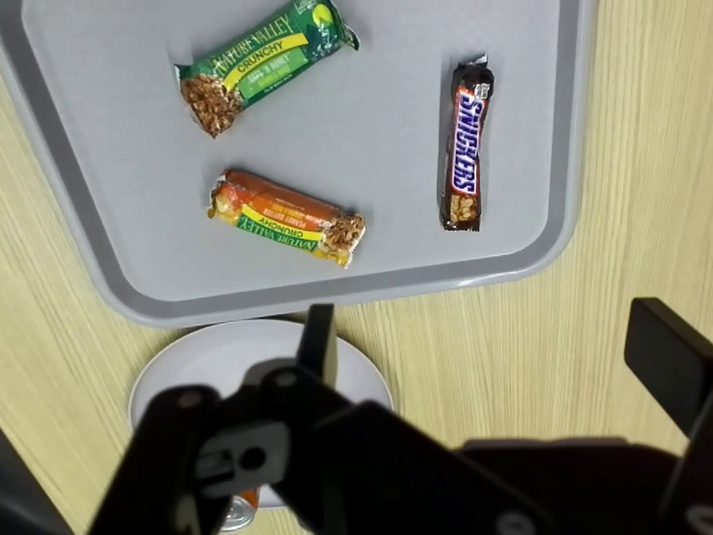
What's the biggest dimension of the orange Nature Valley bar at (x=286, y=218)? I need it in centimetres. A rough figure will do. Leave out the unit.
12

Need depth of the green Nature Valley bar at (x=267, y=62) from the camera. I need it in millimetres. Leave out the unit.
373

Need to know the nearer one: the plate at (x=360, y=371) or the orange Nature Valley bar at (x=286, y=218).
orange Nature Valley bar

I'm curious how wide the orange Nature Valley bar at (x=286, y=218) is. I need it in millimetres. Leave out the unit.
43

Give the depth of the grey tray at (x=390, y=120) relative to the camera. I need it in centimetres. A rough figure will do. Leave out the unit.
43

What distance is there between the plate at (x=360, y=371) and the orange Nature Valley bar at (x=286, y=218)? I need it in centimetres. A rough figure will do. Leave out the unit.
19

